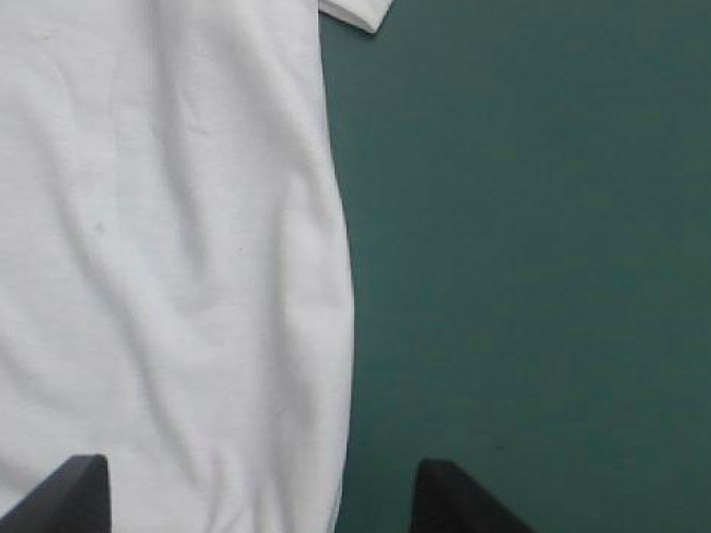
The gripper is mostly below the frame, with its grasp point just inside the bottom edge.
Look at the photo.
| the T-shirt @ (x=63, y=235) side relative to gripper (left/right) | Left. |
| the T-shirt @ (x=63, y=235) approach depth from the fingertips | 21.1cm. |
